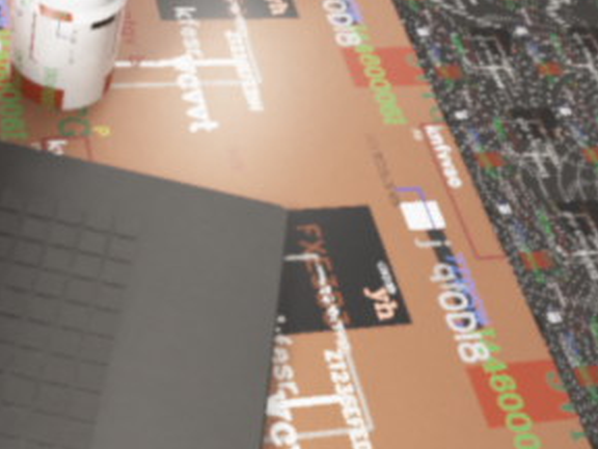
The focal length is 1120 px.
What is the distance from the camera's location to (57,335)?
659mm

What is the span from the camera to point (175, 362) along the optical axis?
670 millimetres

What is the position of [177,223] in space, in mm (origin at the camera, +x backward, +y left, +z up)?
(-732, 80, 1)

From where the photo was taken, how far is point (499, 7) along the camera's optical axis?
214.7 cm

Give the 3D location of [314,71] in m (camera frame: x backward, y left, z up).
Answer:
(-0.869, -0.012, 0.118)

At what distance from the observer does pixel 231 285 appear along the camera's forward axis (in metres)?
0.714

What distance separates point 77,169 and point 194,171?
0.085 meters

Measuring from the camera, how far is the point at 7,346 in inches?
25.49

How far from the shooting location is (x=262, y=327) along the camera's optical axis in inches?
27.60

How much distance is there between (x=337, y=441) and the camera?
26.80 inches

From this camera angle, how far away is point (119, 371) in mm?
657

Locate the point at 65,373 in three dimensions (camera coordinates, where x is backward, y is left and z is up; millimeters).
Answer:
(-646, 136, -86)

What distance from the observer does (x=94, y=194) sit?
729 millimetres
